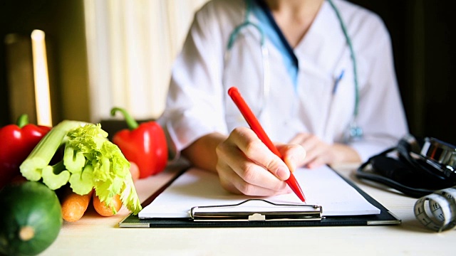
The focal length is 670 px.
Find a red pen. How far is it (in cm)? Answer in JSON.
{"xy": [262, 135], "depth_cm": 61.2}
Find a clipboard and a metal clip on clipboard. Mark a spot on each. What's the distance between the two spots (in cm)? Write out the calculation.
Clipboard: at (261, 217), depth ≈ 55.9 cm
Metal clip on clipboard: at (256, 213), depth ≈ 56.0 cm
Difference across the image ≈ 0.6 cm
Depth difference = 56.0 - 55.9 = 0.1 cm
Total distance = √(difference across the image² + depth difference²) = √(0.6² + 0.1²) = 0.6 cm
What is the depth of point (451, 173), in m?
0.632
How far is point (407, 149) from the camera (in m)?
0.746
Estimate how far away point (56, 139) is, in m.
0.579
